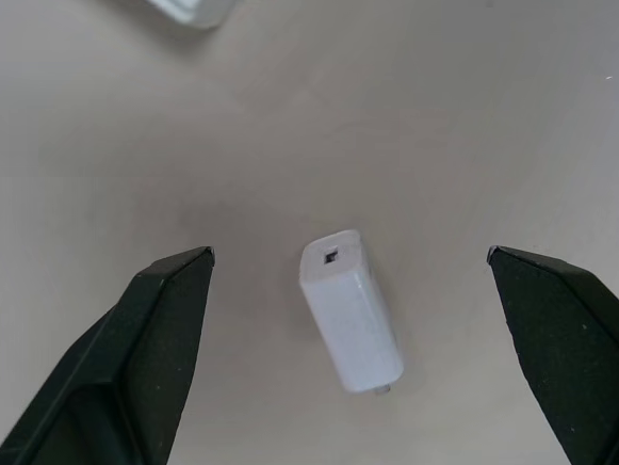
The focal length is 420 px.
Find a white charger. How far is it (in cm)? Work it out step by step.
Pixel: (351, 311)
Endpoints: (321, 238), (377, 390)
Apparent span = √((377 − 321)² + (390 − 238)²) = 162 px
Physical span ≈ 5.6 cm
Distance from the camera = focal length × physical span / apparent span = 420 × 5.6 / 162 = 14.5 cm
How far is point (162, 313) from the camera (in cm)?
7.0
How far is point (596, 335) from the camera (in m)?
0.07
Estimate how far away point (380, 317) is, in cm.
13.7
